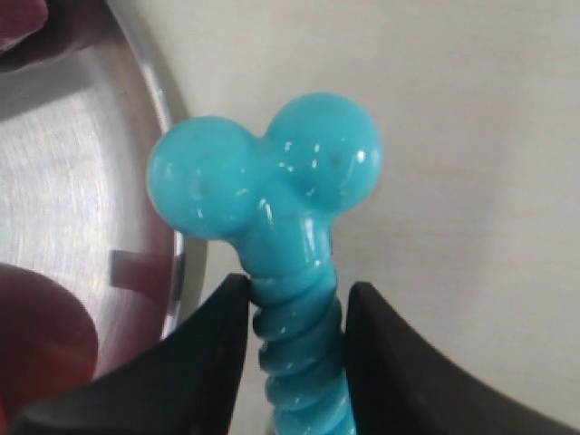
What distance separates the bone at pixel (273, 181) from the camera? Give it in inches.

4.1 in

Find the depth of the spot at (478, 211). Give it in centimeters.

16.0 cm

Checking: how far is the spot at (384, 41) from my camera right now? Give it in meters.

0.155 m

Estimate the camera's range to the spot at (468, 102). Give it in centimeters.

15.7 cm

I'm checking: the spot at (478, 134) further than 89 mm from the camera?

Yep

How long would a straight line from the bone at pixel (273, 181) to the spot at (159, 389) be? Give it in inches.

2.1 in

